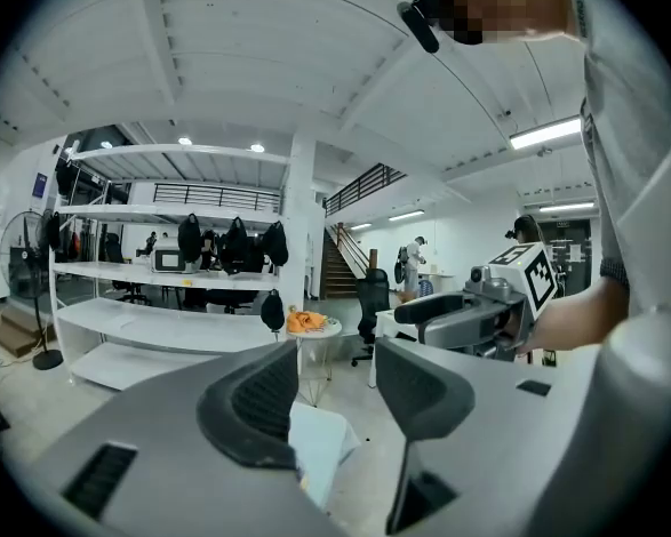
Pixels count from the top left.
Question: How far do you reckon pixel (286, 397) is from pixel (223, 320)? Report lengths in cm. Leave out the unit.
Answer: 154.6

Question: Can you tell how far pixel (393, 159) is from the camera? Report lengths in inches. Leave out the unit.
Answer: 79.5

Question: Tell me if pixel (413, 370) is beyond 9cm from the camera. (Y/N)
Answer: N

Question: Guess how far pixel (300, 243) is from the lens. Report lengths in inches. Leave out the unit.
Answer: 59.2

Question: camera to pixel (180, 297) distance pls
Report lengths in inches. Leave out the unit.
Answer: 72.5

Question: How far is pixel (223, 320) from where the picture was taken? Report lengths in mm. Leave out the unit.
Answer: 1271

